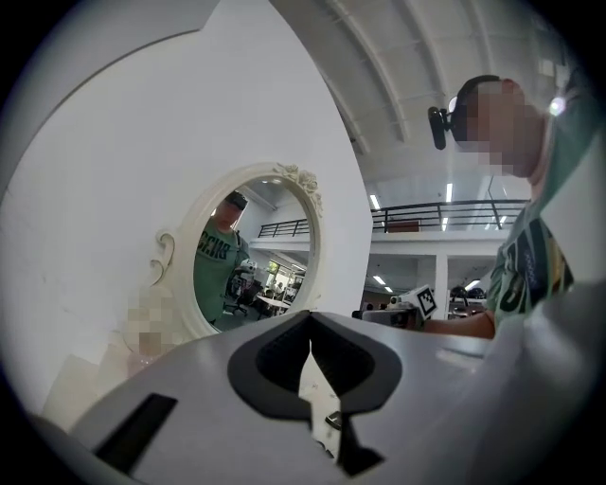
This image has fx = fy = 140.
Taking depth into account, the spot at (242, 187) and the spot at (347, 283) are 82.3 cm apart.
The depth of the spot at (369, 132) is 387.3 cm.
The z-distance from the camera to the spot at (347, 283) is 90.3 cm.
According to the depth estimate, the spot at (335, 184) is 80.1 cm from the camera.
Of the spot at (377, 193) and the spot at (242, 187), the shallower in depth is the spot at (242, 187).
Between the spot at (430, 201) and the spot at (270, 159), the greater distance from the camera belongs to the spot at (430, 201).
